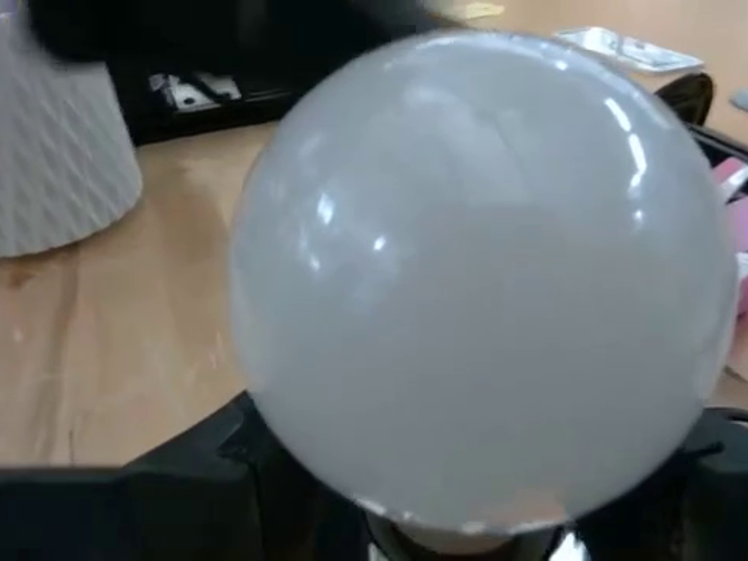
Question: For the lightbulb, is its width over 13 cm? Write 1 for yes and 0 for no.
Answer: 0

